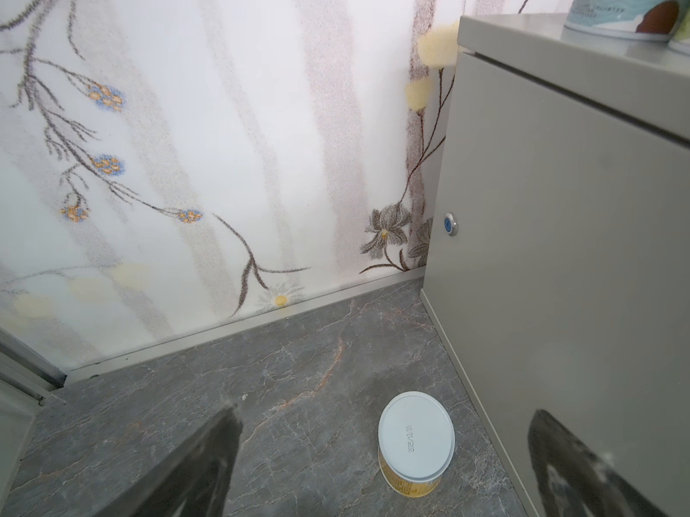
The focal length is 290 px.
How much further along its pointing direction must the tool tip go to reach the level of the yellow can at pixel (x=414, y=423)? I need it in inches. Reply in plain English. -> Moving straight along its axis, the tool tip reaches the level of the yellow can at pixel (x=414, y=423) after 5.1 in.
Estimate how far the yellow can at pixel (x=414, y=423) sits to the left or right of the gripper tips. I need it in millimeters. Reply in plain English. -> The TCP must translate sideways to align with the yellow can at pixel (x=414, y=423), by 35 mm to the right.
